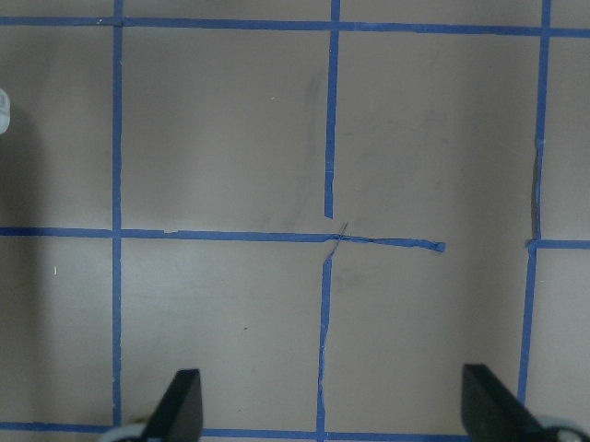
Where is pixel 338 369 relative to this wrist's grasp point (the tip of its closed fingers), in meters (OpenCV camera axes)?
(0.037, 0.114, 0.338)

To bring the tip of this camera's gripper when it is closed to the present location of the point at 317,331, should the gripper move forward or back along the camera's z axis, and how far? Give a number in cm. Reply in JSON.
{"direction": "forward", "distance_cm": 33.6}

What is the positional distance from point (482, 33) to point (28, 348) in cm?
63.3

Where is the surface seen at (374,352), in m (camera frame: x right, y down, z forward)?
(0.091, 0.151, 0.497)

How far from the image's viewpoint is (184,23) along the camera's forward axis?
476mm

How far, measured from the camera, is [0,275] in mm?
494

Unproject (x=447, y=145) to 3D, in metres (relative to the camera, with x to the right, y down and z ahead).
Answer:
(0.171, -0.087, 0.484)

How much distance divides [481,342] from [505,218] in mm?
145

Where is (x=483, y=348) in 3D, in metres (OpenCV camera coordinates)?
(0.217, 0.147, 0.496)

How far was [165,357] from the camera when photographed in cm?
49.9

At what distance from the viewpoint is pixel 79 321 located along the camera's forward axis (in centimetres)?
49.6

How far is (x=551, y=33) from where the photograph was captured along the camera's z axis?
1.560 feet

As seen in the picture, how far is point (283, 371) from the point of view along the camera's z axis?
1.637 ft

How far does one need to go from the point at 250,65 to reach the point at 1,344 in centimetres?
43.4

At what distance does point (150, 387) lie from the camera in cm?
50.1

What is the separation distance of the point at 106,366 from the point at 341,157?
365 millimetres

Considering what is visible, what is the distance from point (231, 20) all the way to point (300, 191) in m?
0.205

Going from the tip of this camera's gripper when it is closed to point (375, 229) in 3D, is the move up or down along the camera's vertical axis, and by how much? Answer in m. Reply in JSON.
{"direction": "up", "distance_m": 0.049}

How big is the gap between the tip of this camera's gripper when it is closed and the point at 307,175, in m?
0.344

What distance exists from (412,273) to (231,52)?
323mm

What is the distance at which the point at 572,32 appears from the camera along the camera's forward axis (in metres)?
0.475

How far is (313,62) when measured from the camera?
1.571ft
